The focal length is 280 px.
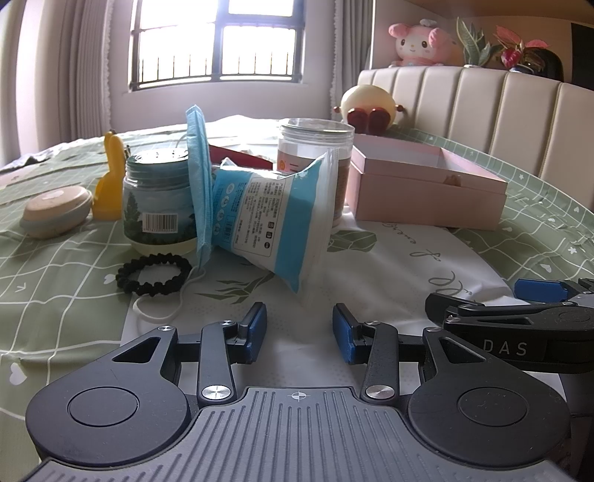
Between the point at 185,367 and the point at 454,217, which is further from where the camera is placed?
the point at 454,217

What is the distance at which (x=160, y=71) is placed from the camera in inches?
64.56

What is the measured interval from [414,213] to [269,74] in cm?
213.9

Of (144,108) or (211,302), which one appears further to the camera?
(144,108)

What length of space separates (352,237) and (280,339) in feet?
0.451

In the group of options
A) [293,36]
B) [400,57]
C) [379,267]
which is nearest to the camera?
[379,267]

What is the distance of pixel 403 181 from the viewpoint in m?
0.267

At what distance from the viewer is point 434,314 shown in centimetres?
15.8

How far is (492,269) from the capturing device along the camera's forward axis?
0.705ft

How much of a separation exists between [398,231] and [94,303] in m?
0.268

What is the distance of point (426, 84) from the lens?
0.838 m

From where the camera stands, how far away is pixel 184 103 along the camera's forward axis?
1.775 m

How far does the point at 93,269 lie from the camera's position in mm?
182

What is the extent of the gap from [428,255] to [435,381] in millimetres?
183

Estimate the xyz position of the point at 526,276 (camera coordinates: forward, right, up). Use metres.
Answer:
(0.204, 0.223, -0.030)

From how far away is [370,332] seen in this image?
0.349 ft

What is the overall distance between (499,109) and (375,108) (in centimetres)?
46.1

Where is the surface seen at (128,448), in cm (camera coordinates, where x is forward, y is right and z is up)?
(3.6, -3.4, -4.0)

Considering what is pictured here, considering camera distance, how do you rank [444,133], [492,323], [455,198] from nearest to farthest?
[492,323] → [455,198] → [444,133]

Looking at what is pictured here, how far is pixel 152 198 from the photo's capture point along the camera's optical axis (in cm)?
19.2

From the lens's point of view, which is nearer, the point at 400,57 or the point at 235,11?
the point at 400,57

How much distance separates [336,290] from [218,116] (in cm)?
209.8

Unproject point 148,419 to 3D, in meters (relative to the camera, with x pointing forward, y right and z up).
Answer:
(0.046, -0.033, -0.038)
